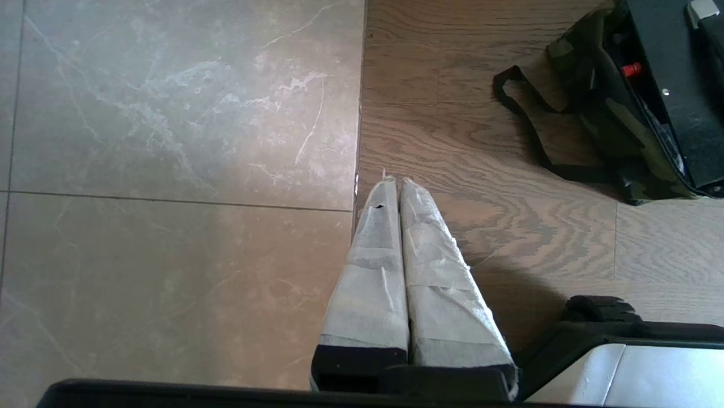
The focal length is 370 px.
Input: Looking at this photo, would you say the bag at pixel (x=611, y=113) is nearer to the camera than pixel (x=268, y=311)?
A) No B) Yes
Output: B)
